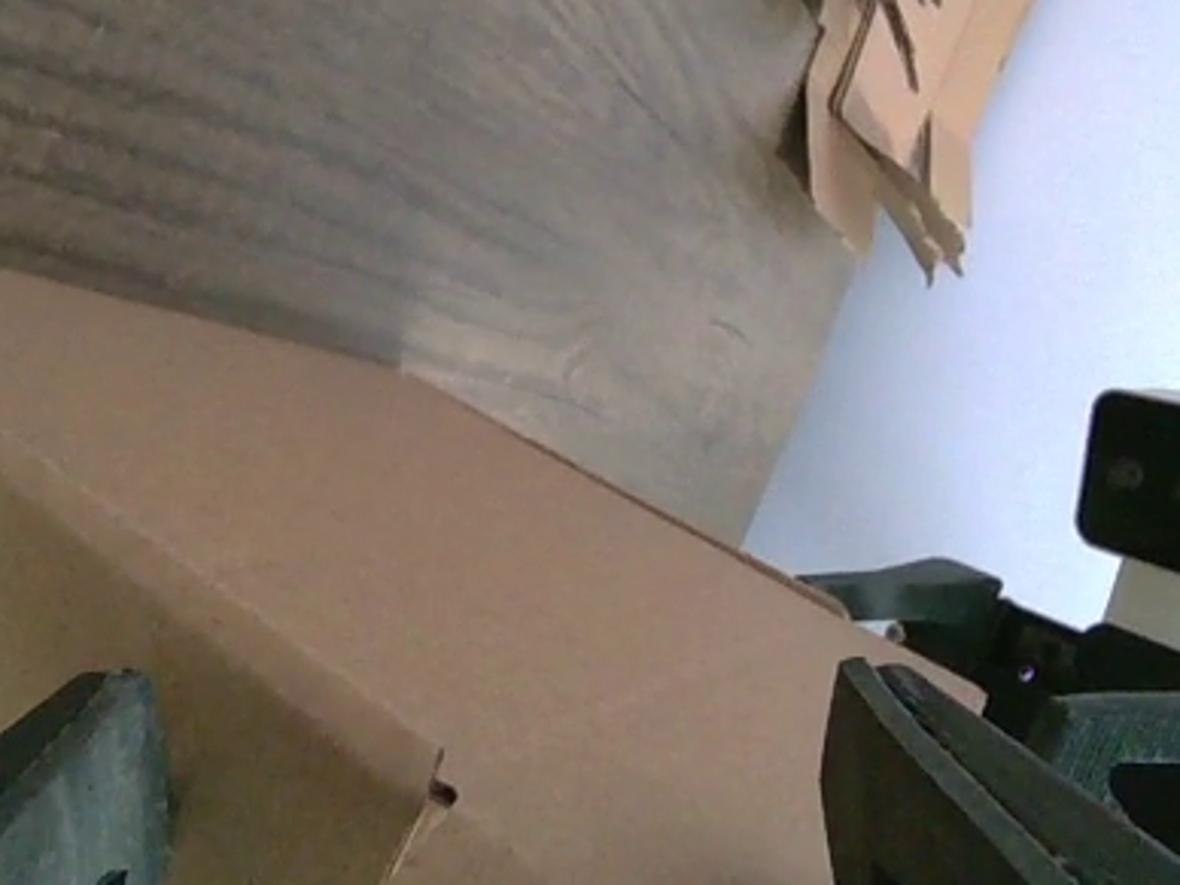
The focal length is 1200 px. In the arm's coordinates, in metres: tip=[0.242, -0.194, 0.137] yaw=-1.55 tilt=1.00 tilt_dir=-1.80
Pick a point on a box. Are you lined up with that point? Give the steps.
Box: pixel (494, 725)
Going straight down, the gripper lands at: (497, 736)
Error right in the picture ~ 0.004 m
Error up in the picture ~ -0.006 m
Picture right, in the arm's axes = (cos(yaw), sin(yaw)) = (cos(-1.55), sin(-1.55)) = (0.021, -1.000)
Picture up, in the arm's axes = (-sin(yaw), cos(yaw)) = (1.000, 0.021)
Move = error right * picture right + error up * picture up = 0.004 * (0.021, -1.000) + (-0.006) * (1.000, 0.021) = (-0.006, -0.004) m
Goal = tip + move = (0.242, -0.194) + (-0.006, -0.004) = (0.236, -0.198) m
Distance to move = sqrt((-0.006)**2 + (-0.004)**2) = 0.007 m
Lined up (within 0.02 m)? 0.007 < 0.02, so yes
